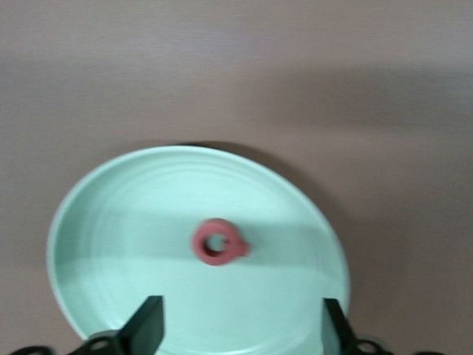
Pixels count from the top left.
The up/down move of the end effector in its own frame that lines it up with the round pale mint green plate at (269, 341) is 5.6 cm down.
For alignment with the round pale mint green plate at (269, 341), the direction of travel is right.
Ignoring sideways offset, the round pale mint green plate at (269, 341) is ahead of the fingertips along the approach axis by 7.7 cm.
